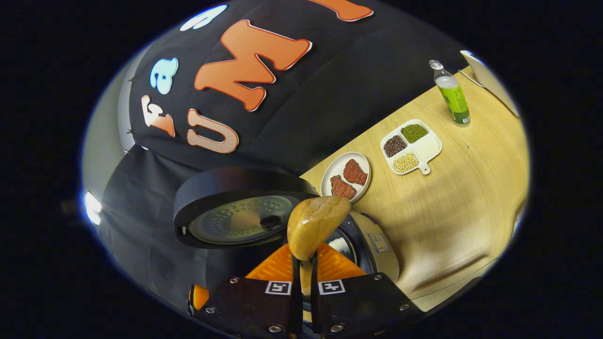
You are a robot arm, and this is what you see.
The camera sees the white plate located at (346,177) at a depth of 50 cm.
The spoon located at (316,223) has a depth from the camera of 9 cm.
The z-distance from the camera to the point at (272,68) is 36 cm.
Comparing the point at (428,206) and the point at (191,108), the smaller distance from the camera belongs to the point at (428,206).
